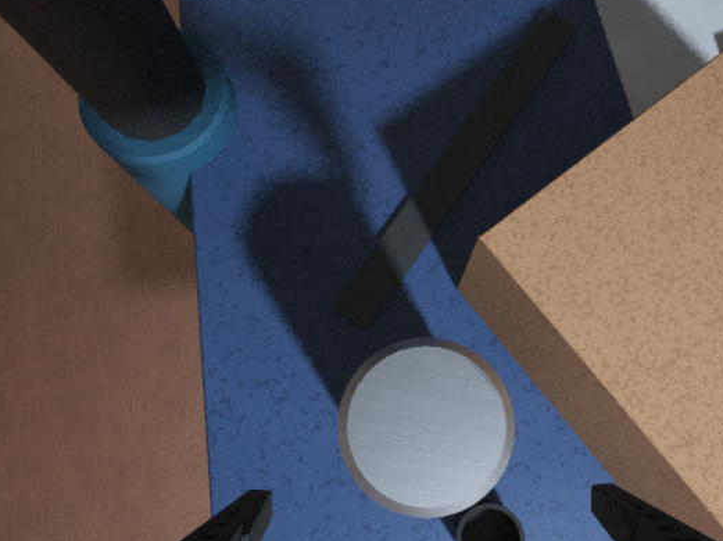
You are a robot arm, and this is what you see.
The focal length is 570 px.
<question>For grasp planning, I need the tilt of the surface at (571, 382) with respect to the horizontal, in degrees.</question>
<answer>Around 90°</answer>
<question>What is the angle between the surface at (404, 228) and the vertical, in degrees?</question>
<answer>Around 90°</answer>
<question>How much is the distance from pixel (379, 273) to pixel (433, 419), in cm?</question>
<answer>Around 14.8 centimeters</answer>
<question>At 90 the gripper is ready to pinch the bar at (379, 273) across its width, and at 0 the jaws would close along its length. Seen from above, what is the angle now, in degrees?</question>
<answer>Around 55°</answer>
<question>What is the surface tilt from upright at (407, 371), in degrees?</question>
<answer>Around 90°</answer>
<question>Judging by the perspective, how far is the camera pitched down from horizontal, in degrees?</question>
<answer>Around 74°</answer>
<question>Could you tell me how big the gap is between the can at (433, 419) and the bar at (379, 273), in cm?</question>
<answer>Around 3.0 centimeters</answer>
